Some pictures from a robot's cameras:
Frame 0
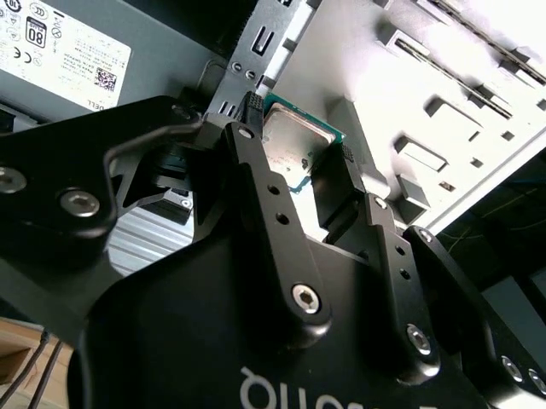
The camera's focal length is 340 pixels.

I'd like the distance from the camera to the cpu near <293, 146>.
Estimated at 5.9in.

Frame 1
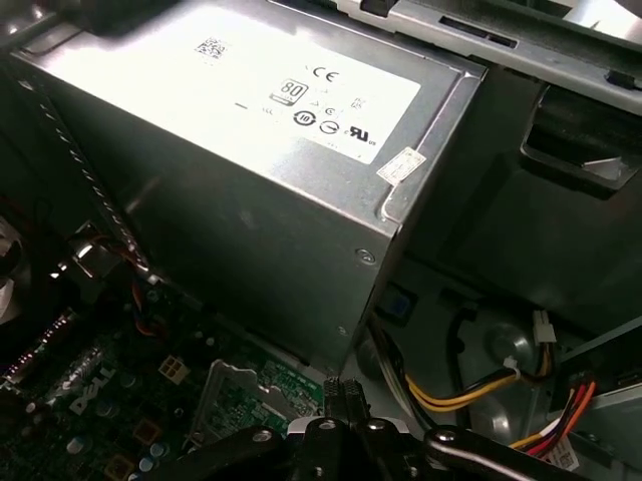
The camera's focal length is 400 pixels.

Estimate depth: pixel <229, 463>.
3.6in, roughly.

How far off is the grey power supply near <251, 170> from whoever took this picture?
It's about 4.3in away.

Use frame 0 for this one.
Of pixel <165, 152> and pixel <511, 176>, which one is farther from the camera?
I'd go with pixel <511, 176>.

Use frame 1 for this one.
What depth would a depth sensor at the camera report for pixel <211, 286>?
It's about 8.4in away.

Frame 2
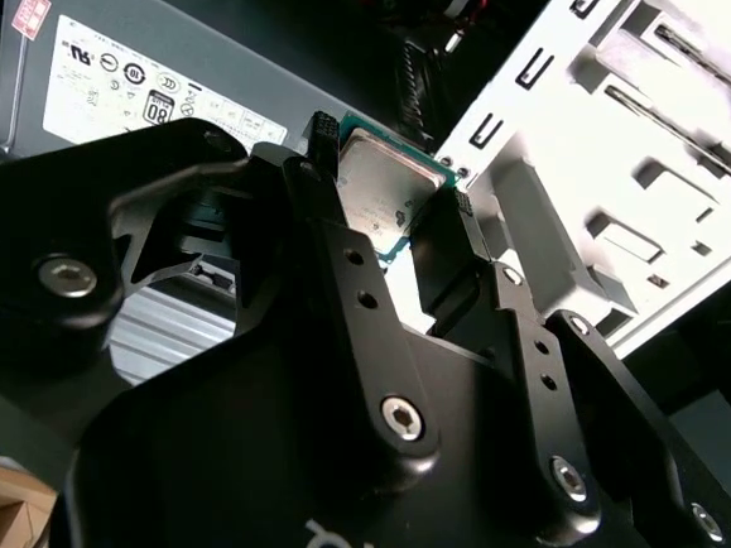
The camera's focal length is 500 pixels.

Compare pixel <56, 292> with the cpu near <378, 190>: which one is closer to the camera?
Pixel <56, 292>, I think.

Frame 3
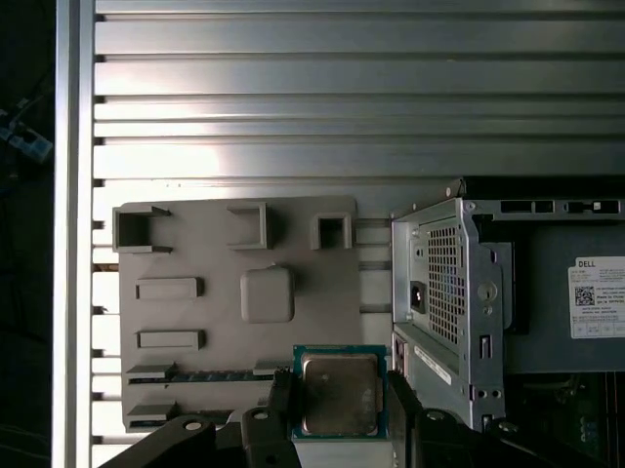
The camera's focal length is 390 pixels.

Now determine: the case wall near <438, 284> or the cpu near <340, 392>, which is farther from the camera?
I'd go with the case wall.

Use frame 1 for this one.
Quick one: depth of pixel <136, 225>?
About 7.9in.

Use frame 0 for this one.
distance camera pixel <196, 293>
That's 2.6in.

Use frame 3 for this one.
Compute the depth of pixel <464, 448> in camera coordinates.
3.7in.

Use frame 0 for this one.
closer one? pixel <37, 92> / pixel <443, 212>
Pixel <37, 92> is nearer.

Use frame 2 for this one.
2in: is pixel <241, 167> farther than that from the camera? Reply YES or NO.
YES

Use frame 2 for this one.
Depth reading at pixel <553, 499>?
2.8in.

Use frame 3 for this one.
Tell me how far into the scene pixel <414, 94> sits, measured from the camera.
Around 14.3in.

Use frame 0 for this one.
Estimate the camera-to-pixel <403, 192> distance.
14.3in from the camera.

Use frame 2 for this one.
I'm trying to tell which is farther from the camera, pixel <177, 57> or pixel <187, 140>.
Pixel <177, 57>.

